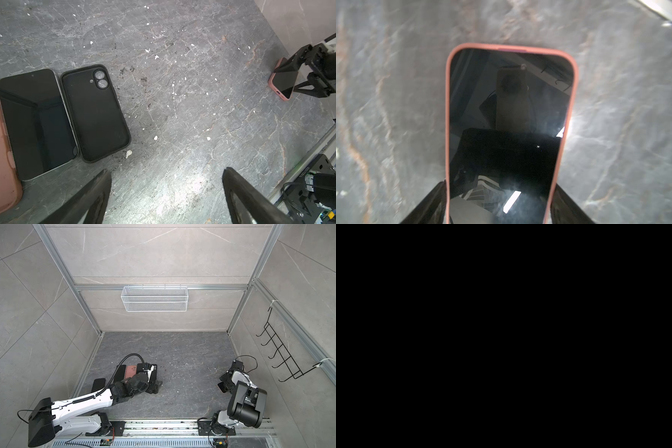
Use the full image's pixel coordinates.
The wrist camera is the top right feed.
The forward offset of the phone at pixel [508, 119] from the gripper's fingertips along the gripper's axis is 1.5 cm.
